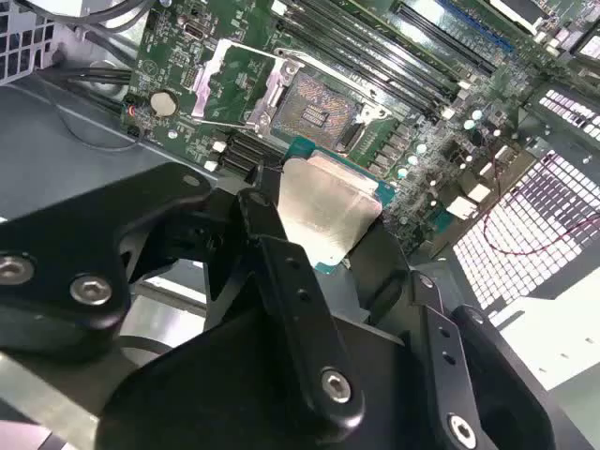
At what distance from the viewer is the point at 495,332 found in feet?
0.35

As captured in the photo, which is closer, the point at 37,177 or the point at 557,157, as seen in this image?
the point at 37,177

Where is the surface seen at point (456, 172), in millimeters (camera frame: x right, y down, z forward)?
(142, -46, 334)

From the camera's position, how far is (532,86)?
0.29m

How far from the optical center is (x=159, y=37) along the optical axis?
276 millimetres

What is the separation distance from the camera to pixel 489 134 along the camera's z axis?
0.31 m

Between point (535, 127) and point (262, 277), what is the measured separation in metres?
0.31

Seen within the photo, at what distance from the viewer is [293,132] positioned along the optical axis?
311 mm

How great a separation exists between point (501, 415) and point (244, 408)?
2.69 inches

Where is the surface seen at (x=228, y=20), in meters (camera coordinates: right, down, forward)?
(-0.051, -0.148, 0.269)

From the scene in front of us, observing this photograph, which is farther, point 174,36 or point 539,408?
point 174,36

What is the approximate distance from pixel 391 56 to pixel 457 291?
0.19 meters

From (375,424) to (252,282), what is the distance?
40mm

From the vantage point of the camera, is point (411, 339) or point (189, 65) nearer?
point (411, 339)

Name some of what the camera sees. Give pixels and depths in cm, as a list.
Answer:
- cpu cover (230,83): 29.5 cm

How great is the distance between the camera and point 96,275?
0.203ft

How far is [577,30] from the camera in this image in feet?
0.87

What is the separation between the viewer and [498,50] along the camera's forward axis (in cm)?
27.5
